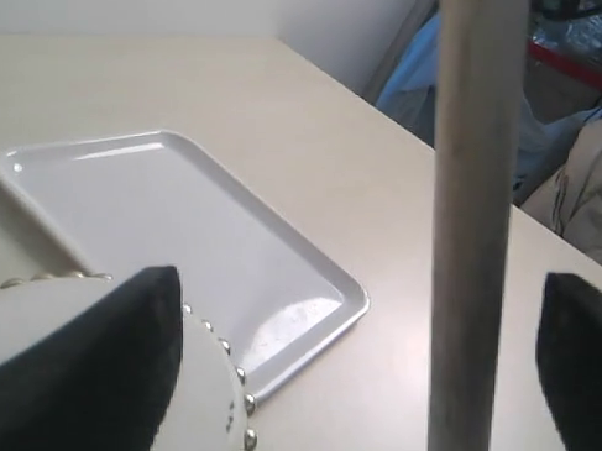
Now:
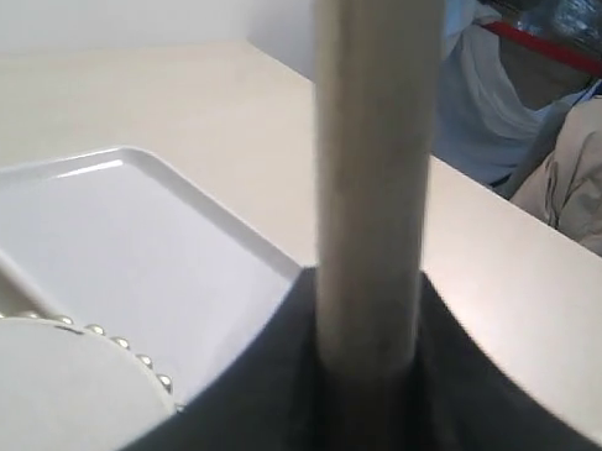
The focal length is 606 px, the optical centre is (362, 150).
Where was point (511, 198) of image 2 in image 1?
[520, 206]
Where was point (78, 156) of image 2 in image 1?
[124, 136]
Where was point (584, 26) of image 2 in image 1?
[599, 45]
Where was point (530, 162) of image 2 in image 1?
[540, 174]
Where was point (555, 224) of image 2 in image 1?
[561, 235]
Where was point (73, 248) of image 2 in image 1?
[120, 222]
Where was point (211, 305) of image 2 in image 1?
[245, 284]
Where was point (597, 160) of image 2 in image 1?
out of view
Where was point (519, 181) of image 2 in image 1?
[528, 191]
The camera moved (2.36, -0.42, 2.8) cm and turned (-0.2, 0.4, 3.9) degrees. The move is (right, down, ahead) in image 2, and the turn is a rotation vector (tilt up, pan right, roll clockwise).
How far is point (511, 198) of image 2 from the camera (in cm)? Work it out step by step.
In image 1: (520, 206)
Lens distortion: small
Without the rotation = (520, 206) rotated by (0.2, -0.4, -3.9) degrees = (519, 193)
Parallax in x = 519 − 511 = 8 px, too small to triangulate
Depth ≈ 144.9 cm
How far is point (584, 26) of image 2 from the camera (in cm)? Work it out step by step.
In image 1: (599, 45)
Lens distortion: small
Without the rotation = (599, 45) rotated by (0.2, -0.4, -3.9) degrees = (587, 27)
Parallax in x = 587 − 584 = 3 px, too small to triangulate
Depth ≈ 270.8 cm
